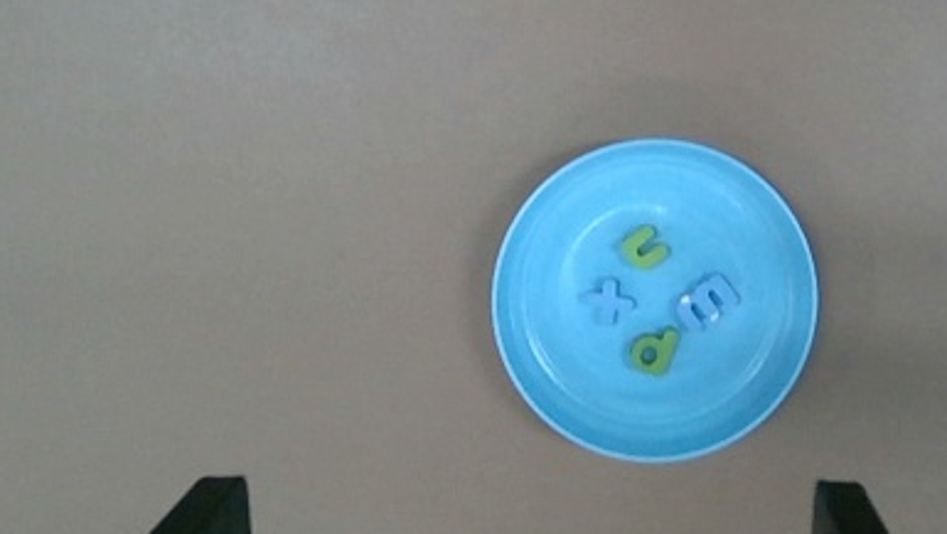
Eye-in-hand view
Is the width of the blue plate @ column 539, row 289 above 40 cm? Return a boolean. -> False
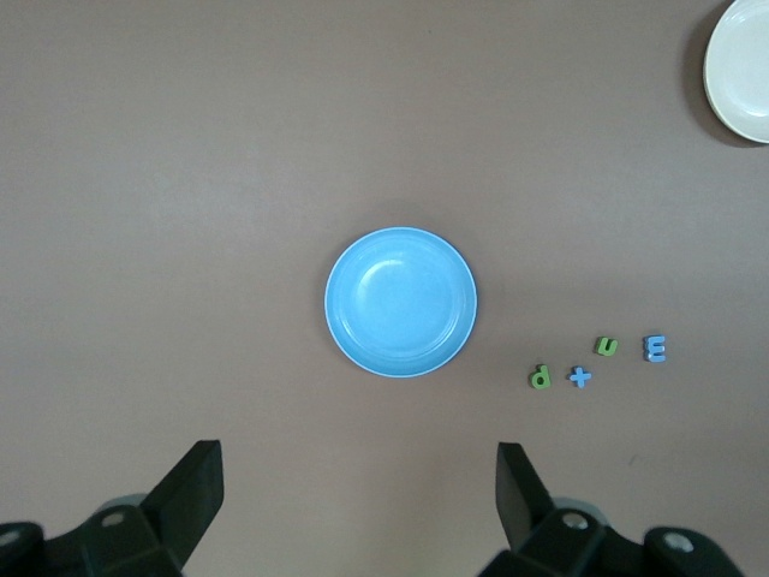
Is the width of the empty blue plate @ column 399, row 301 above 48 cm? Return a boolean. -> False
